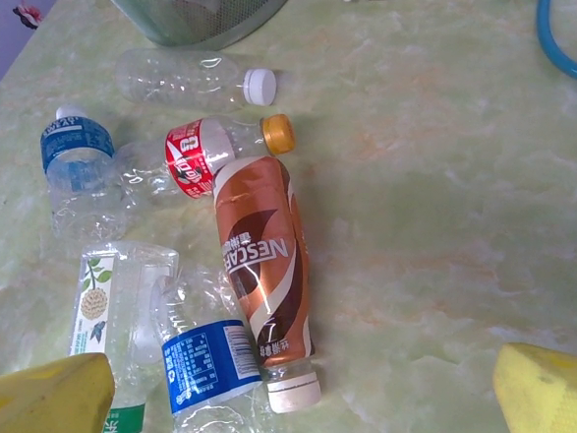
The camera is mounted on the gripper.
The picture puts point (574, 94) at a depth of 0.260 m.
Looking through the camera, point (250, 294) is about 0.241 m away.
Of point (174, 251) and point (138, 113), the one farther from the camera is point (138, 113).
